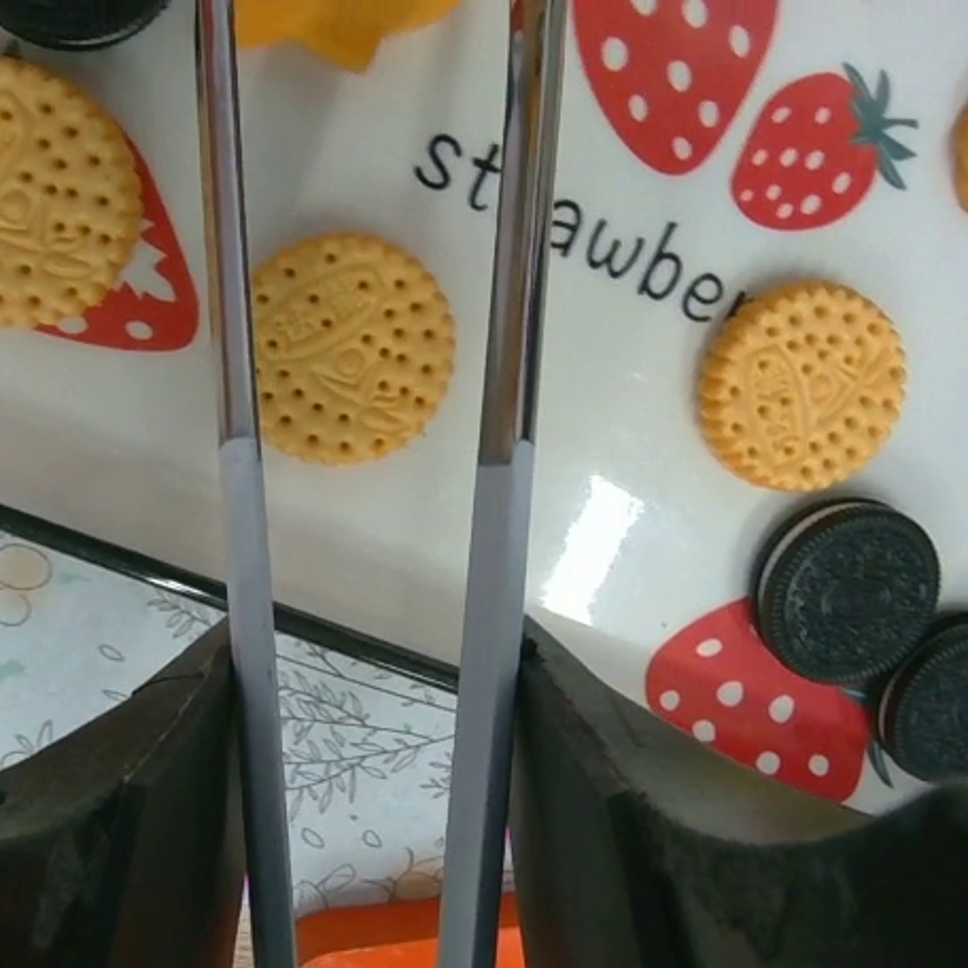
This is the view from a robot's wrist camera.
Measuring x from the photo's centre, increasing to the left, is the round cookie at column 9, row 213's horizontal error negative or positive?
positive
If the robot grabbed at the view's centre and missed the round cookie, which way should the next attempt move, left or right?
left
